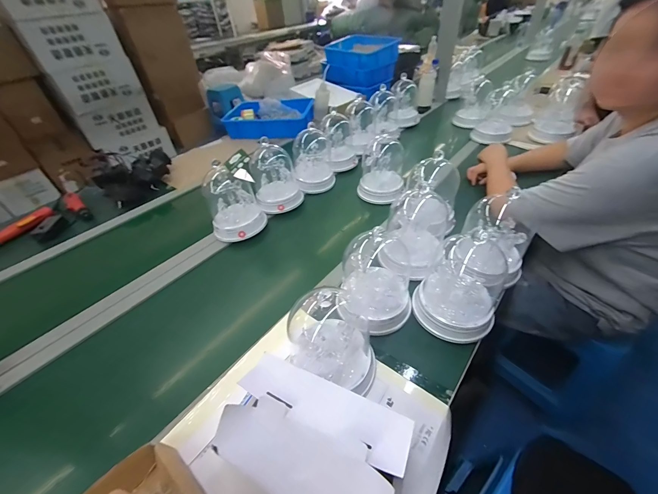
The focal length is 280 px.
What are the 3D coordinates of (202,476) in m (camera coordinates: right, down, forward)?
(-0.186, 0.337, 0.415)

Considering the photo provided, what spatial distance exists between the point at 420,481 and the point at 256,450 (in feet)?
0.768

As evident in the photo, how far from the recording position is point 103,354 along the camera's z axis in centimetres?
61.7

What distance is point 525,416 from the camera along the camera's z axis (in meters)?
1.008

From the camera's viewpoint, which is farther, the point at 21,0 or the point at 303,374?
the point at 21,0

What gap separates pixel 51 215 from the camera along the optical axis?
899mm

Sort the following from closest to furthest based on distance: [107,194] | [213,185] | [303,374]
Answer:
[303,374] < [213,185] < [107,194]

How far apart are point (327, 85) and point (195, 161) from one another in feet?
2.426

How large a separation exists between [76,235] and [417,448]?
3.541 ft

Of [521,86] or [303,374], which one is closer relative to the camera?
[303,374]

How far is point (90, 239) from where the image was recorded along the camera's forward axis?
86.7 cm

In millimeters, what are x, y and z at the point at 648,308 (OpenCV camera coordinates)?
(771, 149, 680)

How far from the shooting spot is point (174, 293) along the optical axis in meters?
0.704

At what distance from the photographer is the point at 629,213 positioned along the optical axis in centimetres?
58.2

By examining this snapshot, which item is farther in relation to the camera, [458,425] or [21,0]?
[21,0]

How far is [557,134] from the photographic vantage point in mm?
1085

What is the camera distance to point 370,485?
0.296 meters

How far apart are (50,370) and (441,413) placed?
2.431 ft

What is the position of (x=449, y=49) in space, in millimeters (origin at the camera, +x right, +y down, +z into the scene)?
(577, -943, 1345)

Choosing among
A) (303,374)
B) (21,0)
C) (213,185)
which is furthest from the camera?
(21,0)

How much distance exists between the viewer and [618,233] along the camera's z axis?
613mm

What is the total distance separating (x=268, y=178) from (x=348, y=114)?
452 millimetres

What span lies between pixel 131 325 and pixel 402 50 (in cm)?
198.9
